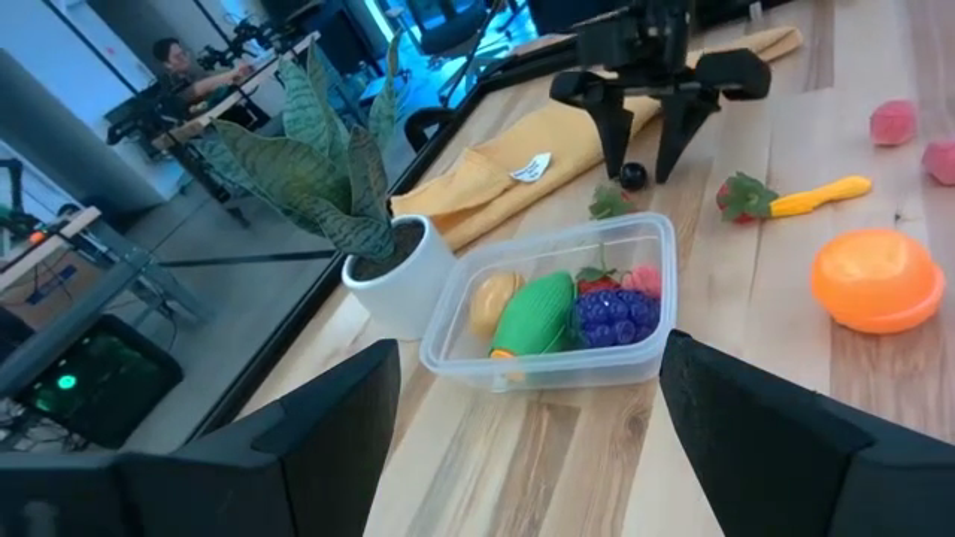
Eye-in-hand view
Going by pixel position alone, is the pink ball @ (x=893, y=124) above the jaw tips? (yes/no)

yes

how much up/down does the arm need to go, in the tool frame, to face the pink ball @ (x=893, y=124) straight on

up 4.0 centimeters

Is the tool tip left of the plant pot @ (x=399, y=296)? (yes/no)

no

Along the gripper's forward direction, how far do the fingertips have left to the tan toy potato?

~24.8 centimeters

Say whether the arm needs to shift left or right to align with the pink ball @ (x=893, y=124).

right

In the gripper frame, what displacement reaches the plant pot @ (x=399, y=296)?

left 8.2 centimeters, down 10.2 centimeters, forward 28.2 centimeters

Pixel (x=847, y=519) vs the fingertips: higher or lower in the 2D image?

lower

